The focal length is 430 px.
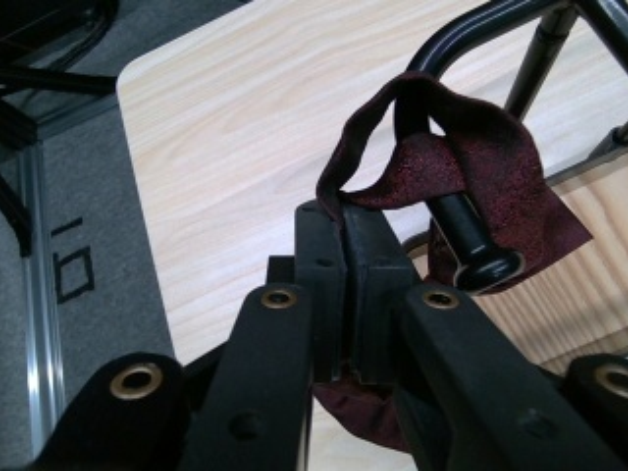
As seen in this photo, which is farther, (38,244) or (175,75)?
(38,244)

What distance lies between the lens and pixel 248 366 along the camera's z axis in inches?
2.37

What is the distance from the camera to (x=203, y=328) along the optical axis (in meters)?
0.29

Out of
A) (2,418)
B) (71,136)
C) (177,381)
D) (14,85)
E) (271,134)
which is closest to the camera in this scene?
(177,381)

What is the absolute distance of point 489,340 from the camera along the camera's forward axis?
2.60 inches

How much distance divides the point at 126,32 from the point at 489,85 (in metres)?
1.27

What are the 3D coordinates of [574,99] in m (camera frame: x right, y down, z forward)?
(0.169, -0.089, 0.278)

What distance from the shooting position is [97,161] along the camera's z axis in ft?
3.75

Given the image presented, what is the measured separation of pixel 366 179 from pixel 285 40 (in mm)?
143

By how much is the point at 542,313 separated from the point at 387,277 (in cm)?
19.2

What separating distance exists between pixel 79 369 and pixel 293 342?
110.5 cm

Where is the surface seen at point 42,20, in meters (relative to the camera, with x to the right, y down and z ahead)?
(-0.773, -0.612, 1.188)

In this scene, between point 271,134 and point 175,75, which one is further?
point 175,75

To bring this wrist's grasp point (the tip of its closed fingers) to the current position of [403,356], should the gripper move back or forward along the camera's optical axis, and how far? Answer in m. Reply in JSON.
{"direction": "back", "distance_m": 0.031}

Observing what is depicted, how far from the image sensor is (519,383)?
0.189 ft

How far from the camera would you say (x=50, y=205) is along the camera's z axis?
3.735ft

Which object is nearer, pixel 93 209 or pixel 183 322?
pixel 183 322

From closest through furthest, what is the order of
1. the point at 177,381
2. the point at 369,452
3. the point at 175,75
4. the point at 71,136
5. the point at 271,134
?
the point at 177,381
the point at 369,452
the point at 271,134
the point at 175,75
the point at 71,136

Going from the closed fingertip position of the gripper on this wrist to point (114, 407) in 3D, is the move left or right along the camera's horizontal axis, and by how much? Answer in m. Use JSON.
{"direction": "left", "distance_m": 0.034}

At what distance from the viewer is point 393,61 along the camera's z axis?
1.038ft

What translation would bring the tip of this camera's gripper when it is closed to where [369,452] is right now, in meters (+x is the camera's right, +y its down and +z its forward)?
(0.024, 0.123, 0.133)

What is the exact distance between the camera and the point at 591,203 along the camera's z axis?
24.8 cm

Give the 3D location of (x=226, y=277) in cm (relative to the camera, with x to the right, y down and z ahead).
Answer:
(-6.1, 2.9, 29.6)

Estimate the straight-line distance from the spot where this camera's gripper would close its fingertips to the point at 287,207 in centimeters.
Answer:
19.3

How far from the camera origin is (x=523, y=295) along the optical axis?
0.24 meters

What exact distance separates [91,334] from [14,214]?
387 millimetres

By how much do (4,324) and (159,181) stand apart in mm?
1022
